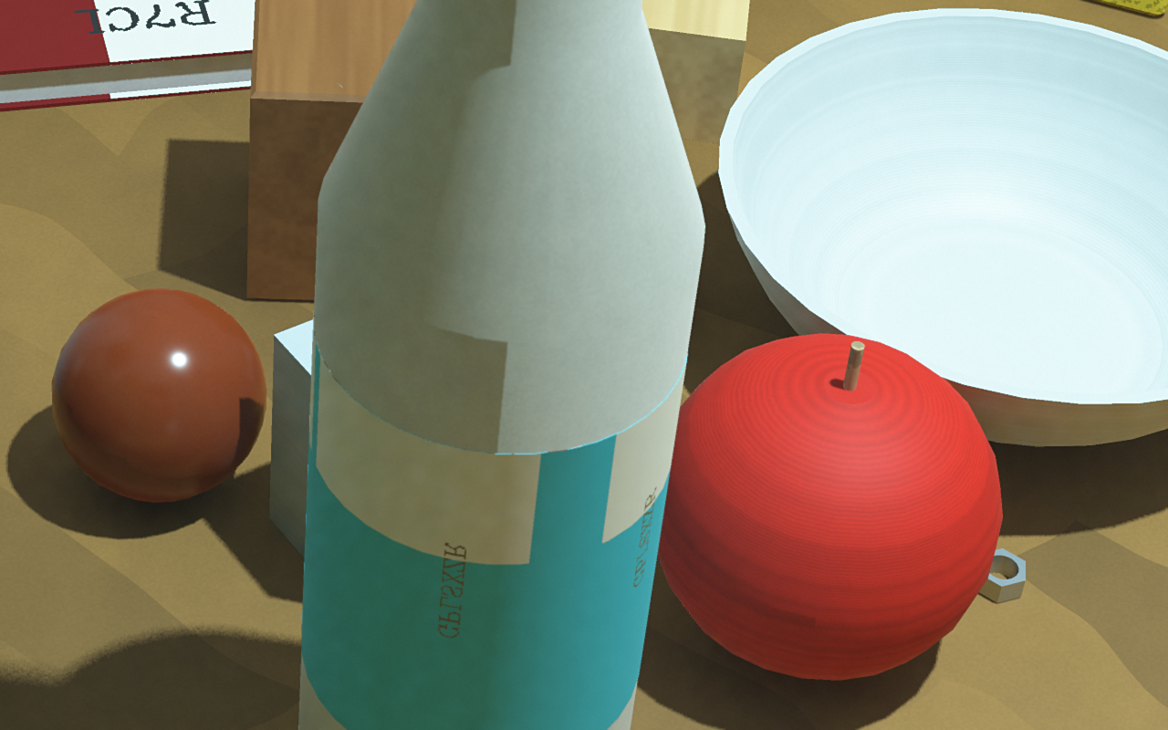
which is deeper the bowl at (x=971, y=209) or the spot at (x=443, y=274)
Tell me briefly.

the bowl at (x=971, y=209)

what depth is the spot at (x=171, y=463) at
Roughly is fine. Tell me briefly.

Estimated at 56 centimeters.

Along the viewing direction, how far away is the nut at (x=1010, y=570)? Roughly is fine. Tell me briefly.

About 59 centimeters from the camera.

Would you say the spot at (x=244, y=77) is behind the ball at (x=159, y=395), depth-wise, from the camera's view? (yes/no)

Yes.

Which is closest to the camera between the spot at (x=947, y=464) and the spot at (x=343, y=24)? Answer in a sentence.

It's the spot at (x=947, y=464).

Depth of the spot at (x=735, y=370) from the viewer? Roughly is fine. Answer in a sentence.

It's roughly 55 centimeters from the lens.

